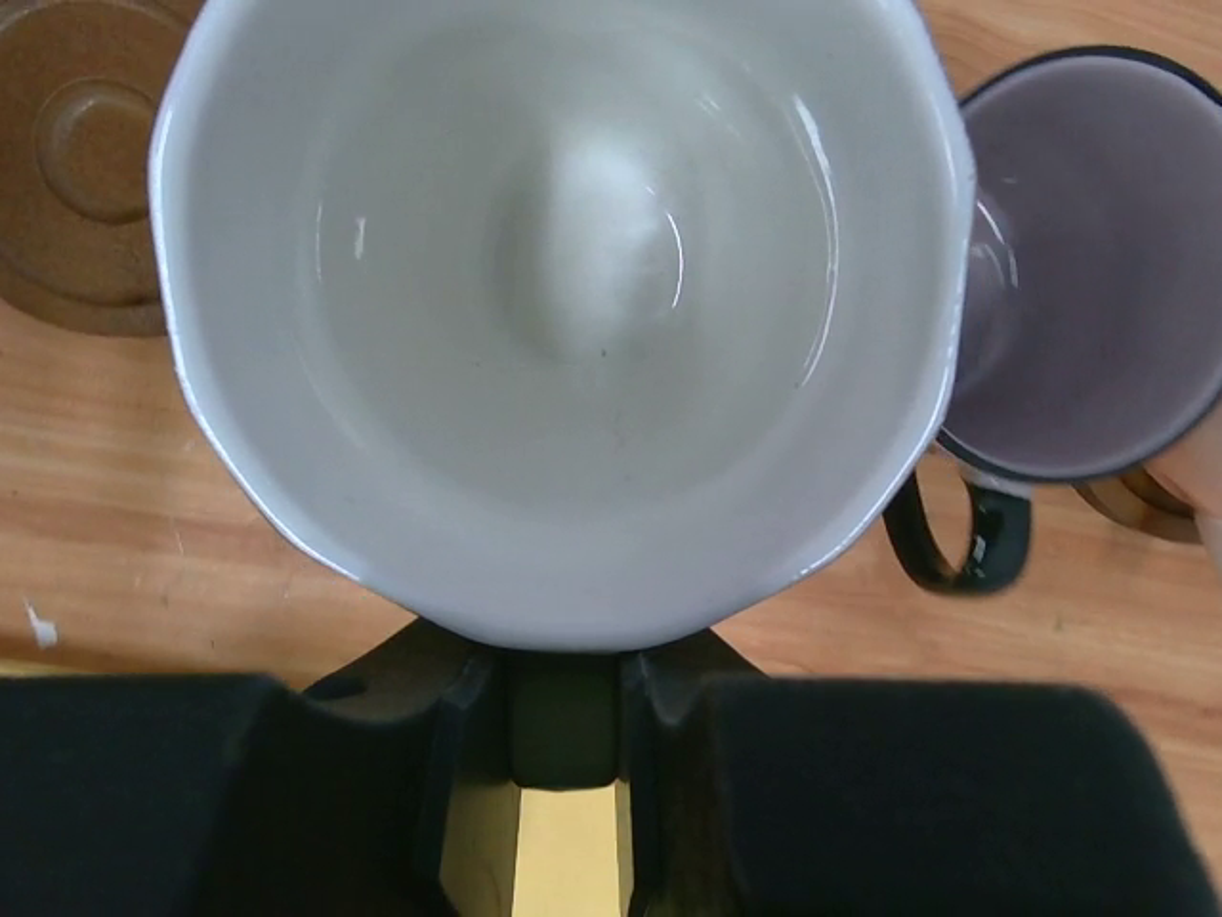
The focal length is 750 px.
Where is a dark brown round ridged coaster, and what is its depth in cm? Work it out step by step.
Position in the image: (1135, 501)
Edges: (1132, 528), (1155, 482)
Size in pixels = √((1155 - 1132)² + (528 - 482)²) = 51 px
True size ≈ 1.7 cm
Distance = focal length × true size / size in pixels = 750 × 1.7 / 51 = 25.0 cm
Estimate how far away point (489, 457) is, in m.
0.101
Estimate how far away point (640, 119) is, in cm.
10.3
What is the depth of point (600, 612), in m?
0.085
